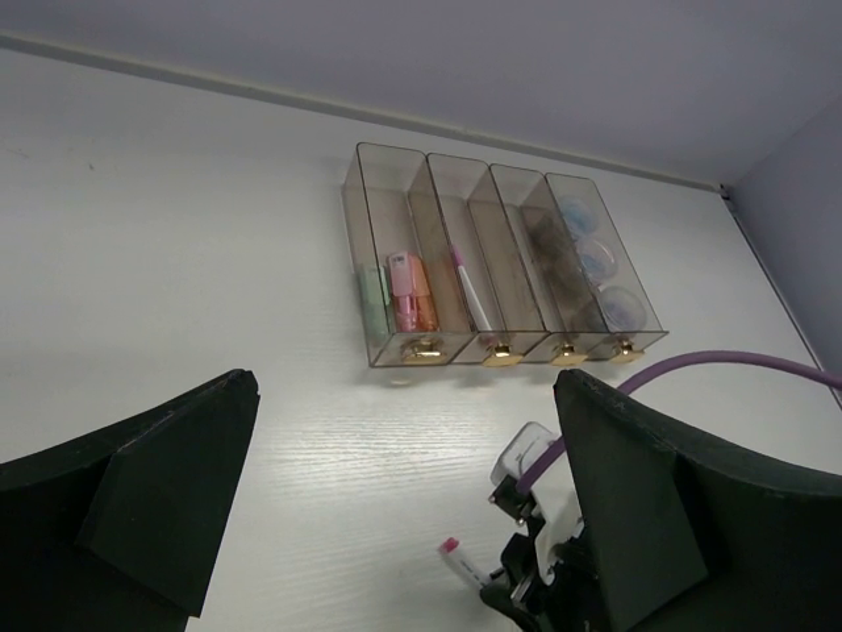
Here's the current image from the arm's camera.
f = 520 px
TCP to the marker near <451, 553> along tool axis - 3.2 centimetres
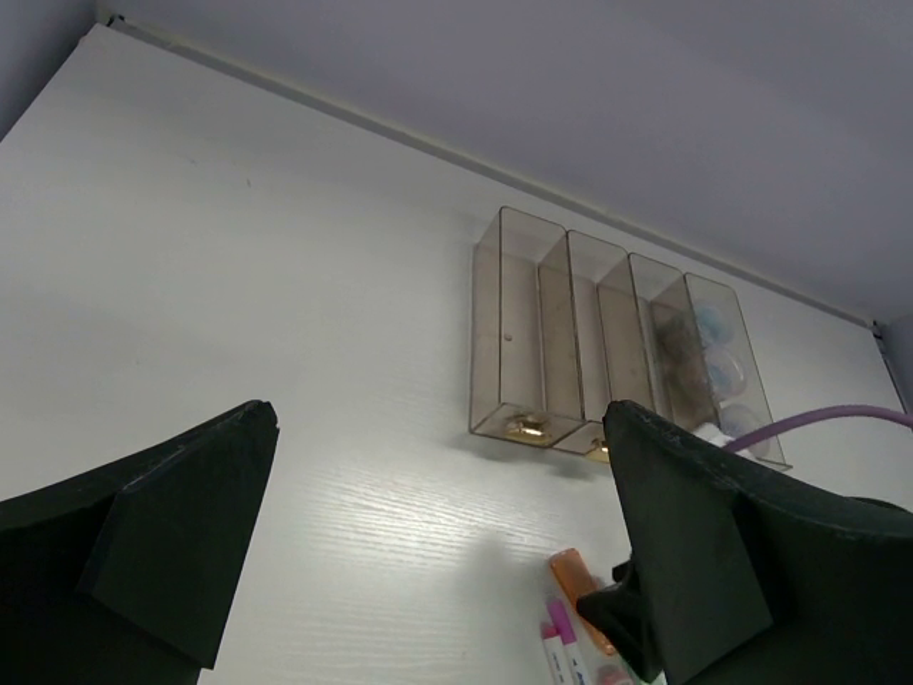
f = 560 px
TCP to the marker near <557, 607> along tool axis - 3.5 centimetres
